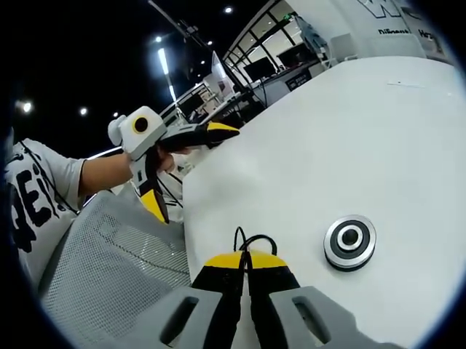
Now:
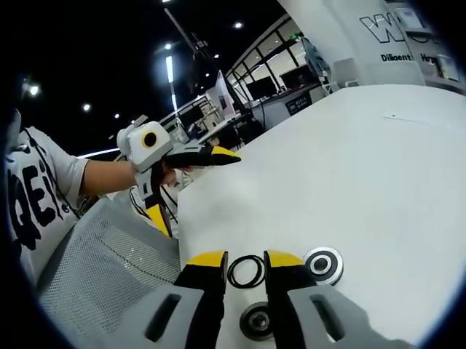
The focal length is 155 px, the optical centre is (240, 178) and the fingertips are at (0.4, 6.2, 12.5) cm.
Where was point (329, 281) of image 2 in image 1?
[362, 259]
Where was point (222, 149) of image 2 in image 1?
[218, 124]
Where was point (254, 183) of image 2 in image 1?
[257, 160]
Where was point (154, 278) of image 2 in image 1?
[158, 270]
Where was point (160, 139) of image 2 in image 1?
[152, 124]
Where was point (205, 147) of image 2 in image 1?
[201, 125]
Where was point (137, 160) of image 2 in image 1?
[129, 148]
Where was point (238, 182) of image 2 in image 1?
[241, 160]
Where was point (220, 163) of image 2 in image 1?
[217, 140]
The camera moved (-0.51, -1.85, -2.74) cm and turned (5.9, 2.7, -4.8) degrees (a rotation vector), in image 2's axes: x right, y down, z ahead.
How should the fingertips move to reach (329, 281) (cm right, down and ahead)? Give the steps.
In image 1: (362, 259)
Lens distortion: too large to triangulate
Estimated depth ≈ 9.5 cm
Right of the camera ≈ 7.8 cm
Down from the camera ≈ 9.0 cm
Offset = (right, down, depth) − fingertips = (7.8, 9.0, 9.5) − (0.4, 6.2, 12.5) = (7.4, 2.8, -3.0) cm
Between the fingers? no
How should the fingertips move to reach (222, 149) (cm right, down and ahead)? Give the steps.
In image 1: (218, 124)
Lens distortion: too large to triangulate
Estimated depth ≈ 25.4 cm
Right of the camera ≈ -3.0 cm
Down from the camera ≈ -4.9 cm
Offset = (right, down, depth) − fingertips = (-3.0, -4.9, 25.4) − (0.4, 6.2, 12.5) = (-3.4, -11.1, 12.9) cm
Between the fingers? no
